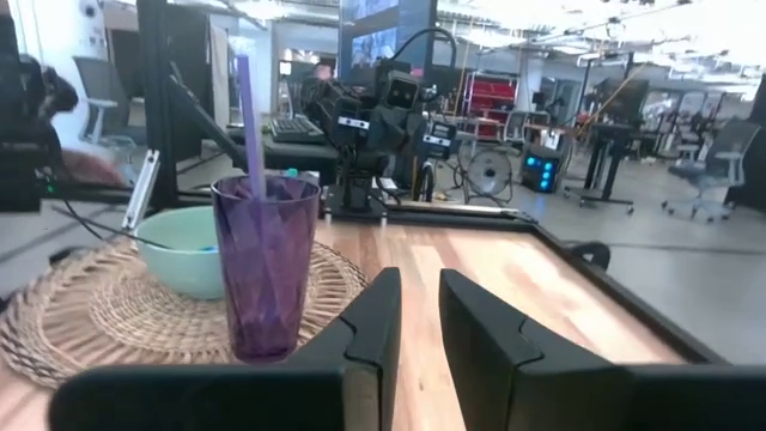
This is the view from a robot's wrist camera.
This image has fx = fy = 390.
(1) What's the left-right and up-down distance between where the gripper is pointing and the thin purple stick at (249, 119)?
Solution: left 10.2 cm and up 2.6 cm
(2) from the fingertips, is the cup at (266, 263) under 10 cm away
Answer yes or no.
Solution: no
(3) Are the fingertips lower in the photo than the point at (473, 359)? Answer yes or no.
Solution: no
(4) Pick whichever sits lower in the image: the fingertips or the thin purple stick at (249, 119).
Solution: the fingertips
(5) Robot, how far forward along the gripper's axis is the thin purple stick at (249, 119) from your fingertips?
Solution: 17.1 cm
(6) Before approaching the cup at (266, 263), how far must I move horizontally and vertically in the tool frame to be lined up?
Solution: left 10.8 cm and down 9.2 cm
